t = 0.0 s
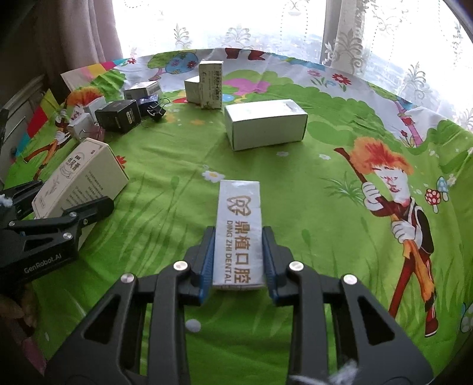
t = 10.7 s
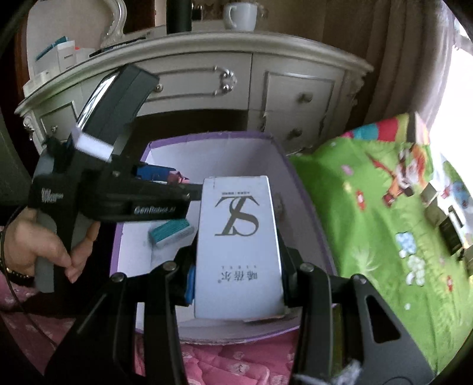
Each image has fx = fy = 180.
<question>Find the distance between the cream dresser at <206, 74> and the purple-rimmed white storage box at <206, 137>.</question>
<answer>17.5 centimeters</answer>
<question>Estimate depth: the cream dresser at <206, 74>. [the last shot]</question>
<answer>37.1 centimeters</answer>
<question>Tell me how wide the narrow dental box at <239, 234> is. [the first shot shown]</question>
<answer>3.0 centimeters</answer>
